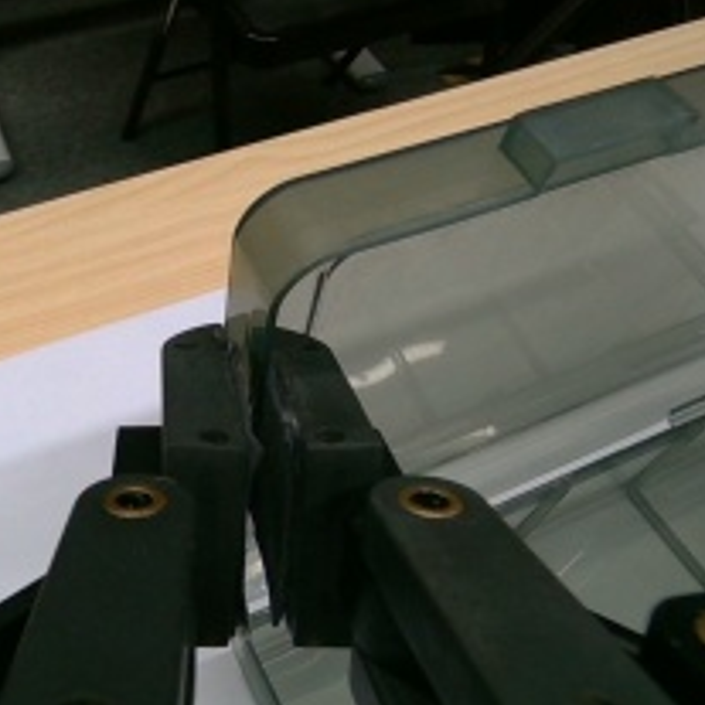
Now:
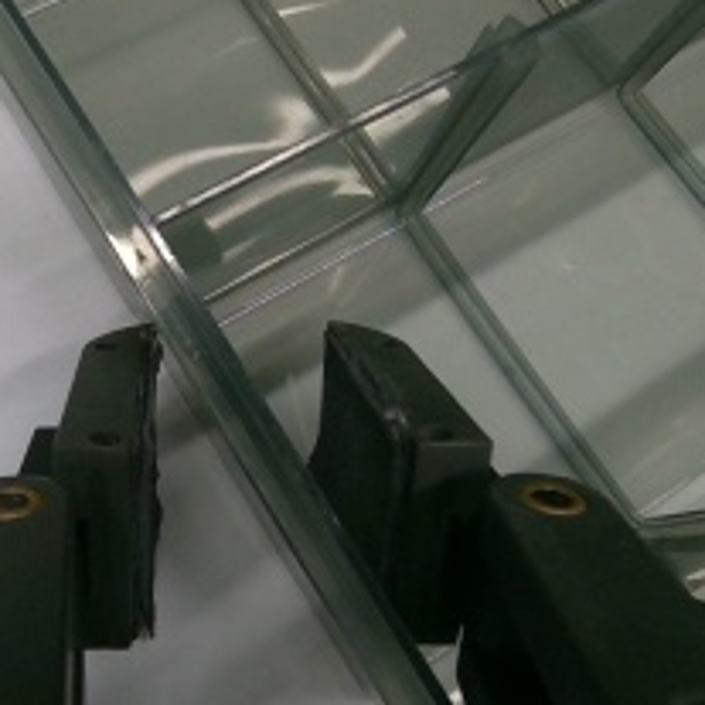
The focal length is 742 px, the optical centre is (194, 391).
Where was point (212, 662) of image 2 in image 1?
out of view
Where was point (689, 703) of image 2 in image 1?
on the gripper
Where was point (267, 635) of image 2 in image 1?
out of view
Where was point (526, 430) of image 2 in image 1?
out of view
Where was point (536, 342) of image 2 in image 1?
out of view
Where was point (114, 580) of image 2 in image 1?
on the gripper
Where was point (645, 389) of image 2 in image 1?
out of view
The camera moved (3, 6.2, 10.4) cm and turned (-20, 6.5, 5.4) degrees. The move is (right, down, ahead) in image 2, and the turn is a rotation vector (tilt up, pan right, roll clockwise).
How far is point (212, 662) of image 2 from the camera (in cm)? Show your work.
Match in image 1: out of view, so can't triangulate
Depth ≈ 10.5 cm
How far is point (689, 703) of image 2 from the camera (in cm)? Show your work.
Match in image 1: it moves with the camera, so can't triangulate
Depth ≈ 4.8 cm
